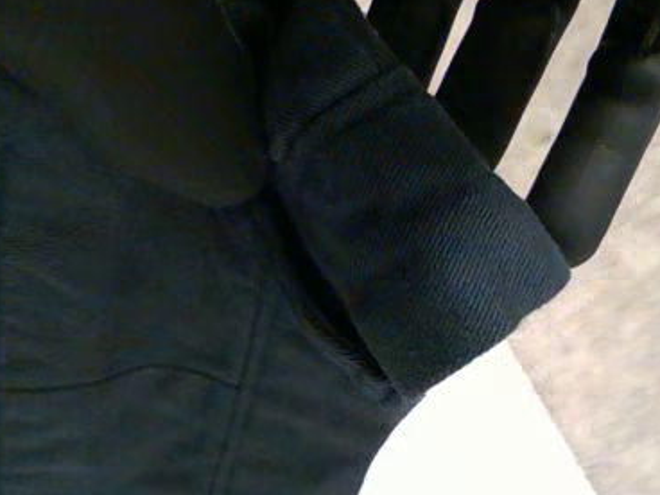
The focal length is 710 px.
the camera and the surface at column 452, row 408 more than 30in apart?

Nope

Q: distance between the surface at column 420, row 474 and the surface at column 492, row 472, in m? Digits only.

0.103

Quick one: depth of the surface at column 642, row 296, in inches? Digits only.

25.8

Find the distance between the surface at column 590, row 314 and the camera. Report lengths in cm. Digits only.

68.5

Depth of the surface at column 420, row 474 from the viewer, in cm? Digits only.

49.9

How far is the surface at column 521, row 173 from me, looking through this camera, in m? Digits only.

0.713

